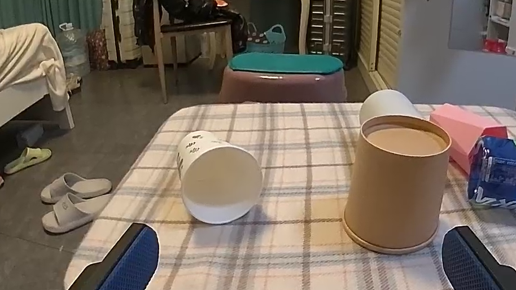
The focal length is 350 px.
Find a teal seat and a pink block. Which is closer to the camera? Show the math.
Teal seat: pixel (244, 62), depth ≈ 93.6 cm
Pink block: pixel (464, 126), depth ≈ 35.7 cm
Comparison: 35.7 < 93.6
Closer: pink block
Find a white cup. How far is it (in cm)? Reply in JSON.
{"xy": [219, 174], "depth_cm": 28.1}
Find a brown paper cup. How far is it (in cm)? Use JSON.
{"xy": [392, 212], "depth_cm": 24.9}
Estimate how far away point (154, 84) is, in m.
2.239
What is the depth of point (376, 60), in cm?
211.2
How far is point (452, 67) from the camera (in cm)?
132.4
